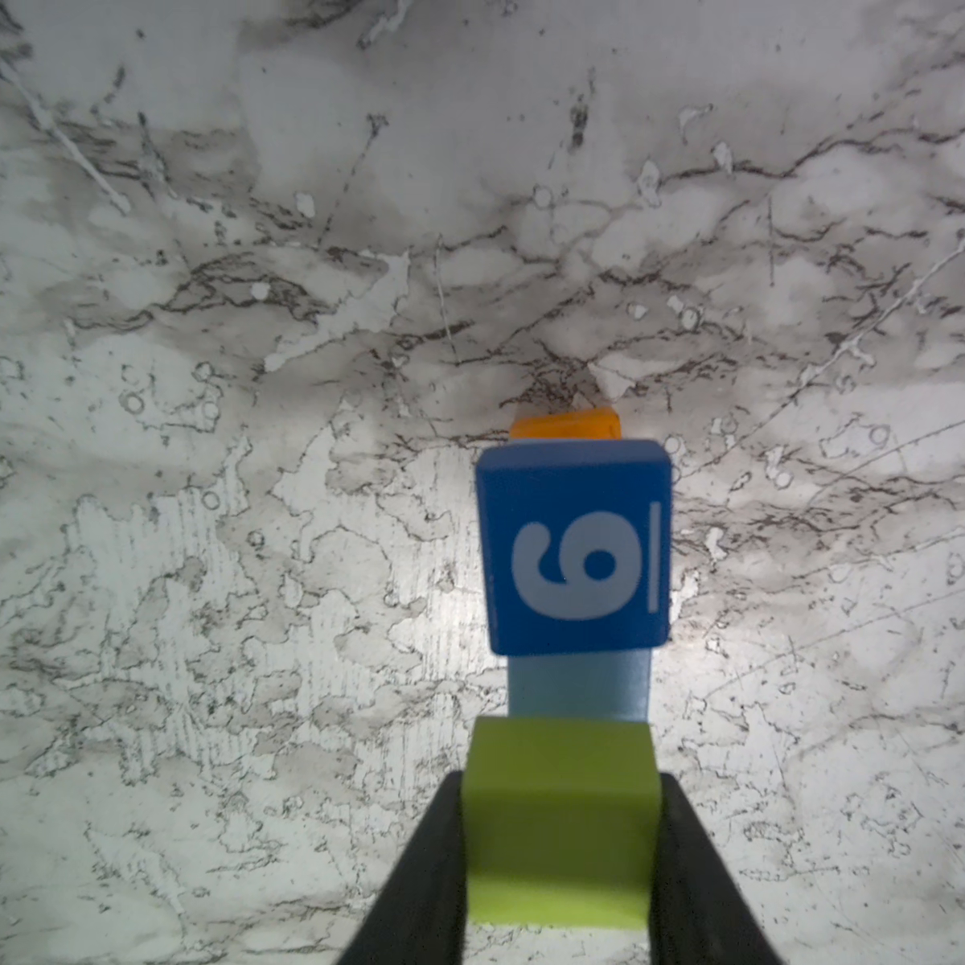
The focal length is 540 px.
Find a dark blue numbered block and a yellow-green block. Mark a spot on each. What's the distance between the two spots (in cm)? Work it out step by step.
Dark blue numbered block: pixel (572, 497), depth ≈ 8.1 cm
Yellow-green block: pixel (562, 782), depth ≈ 8.2 cm
Gap in the image plane ≈ 4.0 cm
Depth gap = 8.2 - 8.1 = 0.1 cm
Distance = √(gap in the image plane² + depth gap²) = √(4.0² + 0.1²) = 4.0 cm
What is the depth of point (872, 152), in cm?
13.4
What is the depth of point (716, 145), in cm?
13.3
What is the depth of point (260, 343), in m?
0.14
